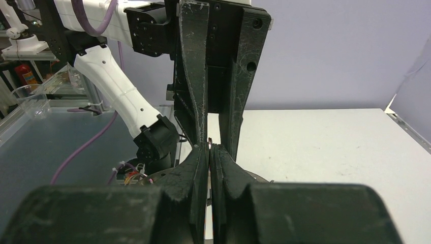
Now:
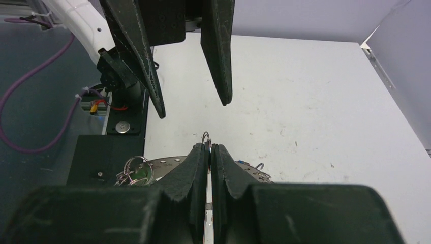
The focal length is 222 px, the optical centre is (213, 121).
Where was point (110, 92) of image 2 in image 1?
[143, 165]
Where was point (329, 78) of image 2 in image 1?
[358, 143]
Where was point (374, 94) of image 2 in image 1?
[414, 157]
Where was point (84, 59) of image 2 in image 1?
[123, 137]
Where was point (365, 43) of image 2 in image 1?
[388, 108]
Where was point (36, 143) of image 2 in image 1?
hidden
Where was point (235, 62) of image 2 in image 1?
[259, 134]
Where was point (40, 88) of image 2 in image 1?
[84, 163]
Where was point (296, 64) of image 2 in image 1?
[320, 132]
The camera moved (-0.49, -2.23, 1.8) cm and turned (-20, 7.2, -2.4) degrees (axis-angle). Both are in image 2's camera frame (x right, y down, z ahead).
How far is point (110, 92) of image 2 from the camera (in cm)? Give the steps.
In image 1: (143, 165)
Lens distortion: small
Without the rotation = (143, 165) rotated by (20, -7.2, 2.4) degrees = (111, 83)
Disparity in y = 83 - 92 = -9 px, too small to triangulate
Depth ≈ 51.7 cm
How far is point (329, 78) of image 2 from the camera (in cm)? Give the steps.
In image 1: (358, 143)
Lens distortion: small
Without the rotation = (358, 143) rotated by (20, -7.2, 2.4) degrees = (324, 71)
Disparity in y = 71 - 78 = -7 px, too small to triangulate
Depth ≈ 66.3 cm
